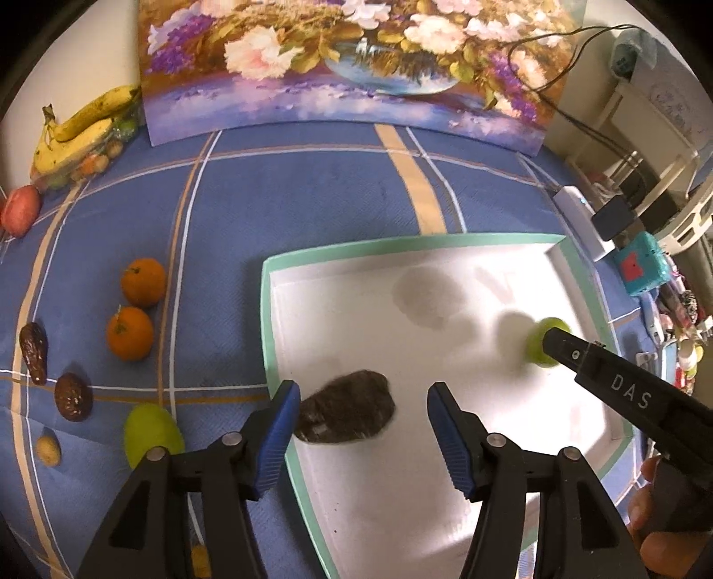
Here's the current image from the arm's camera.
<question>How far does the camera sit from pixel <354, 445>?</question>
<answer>5.7 in</answer>
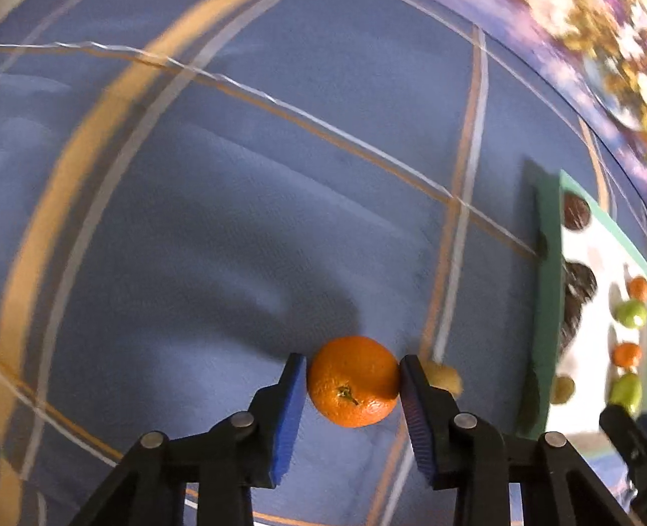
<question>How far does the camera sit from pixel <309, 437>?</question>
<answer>5.0 in</answer>
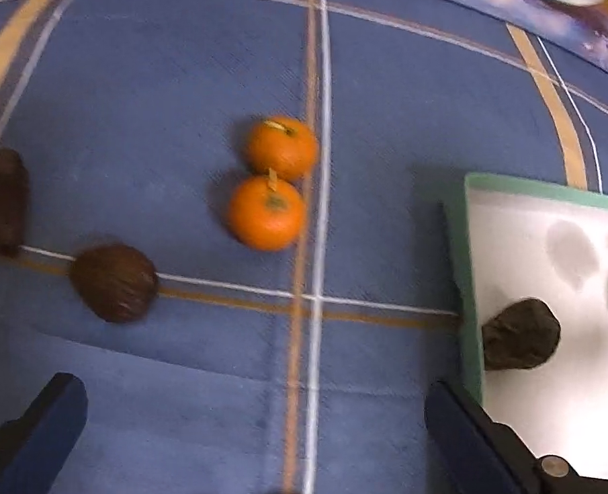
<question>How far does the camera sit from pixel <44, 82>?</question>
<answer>8.4 in</answer>
